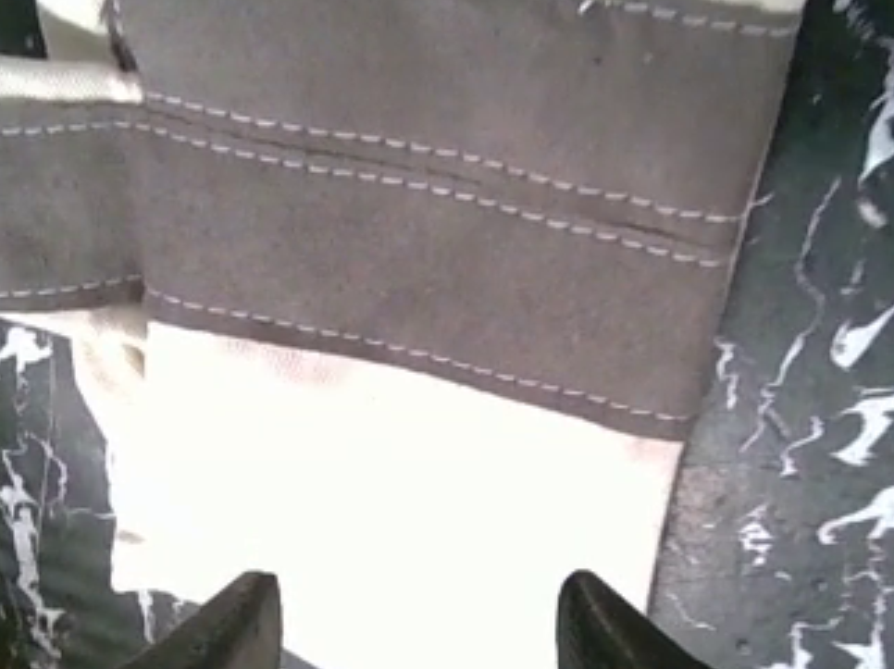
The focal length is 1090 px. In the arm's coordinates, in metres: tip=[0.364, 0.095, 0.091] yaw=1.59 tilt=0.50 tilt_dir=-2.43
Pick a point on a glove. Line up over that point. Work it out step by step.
Glove: pixel (370, 176)
Where the gripper would land: (549, 388)
Error right in the picture: about -0.033 m
Error up in the picture: about 0.040 m
Picture right, in the arm's axes = (cos(yaw), sin(yaw)) = (cos(1.59), sin(1.59)) = (-0.019, 1.000)
Picture up, in the arm's axes = (-sin(yaw), cos(yaw)) = (-1.000, -0.019)
Move = error right * picture right + error up * picture up = -0.033 * (-0.019, 1.000) + 0.040 * (-1.000, -0.019) = (-0.039, -0.034) m
Goal = tip + move = (0.364, 0.095) + (-0.039, -0.034) = (0.325, 0.061) m
Length of the move = sqrt((-0.039)^2 + (-0.034)^2) = 0.052 m
Lined up before the move (within 0.02 m)? 0.052 >= 0.02, so no
